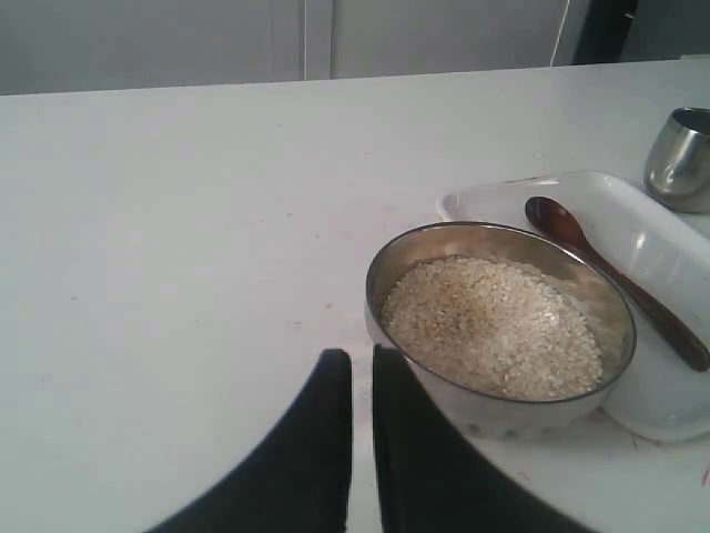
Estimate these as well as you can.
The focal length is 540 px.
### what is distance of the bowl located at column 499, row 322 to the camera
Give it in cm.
Roughly 38.1 centimeters

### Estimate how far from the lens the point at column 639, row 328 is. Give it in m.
Roughly 0.415 meters

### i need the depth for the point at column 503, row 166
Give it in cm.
Roughly 60.7 centimeters

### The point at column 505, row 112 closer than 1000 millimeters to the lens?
Yep

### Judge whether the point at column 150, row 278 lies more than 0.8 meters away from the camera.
Nope

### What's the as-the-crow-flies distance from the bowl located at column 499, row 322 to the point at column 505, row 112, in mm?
Roughly 420 millimeters

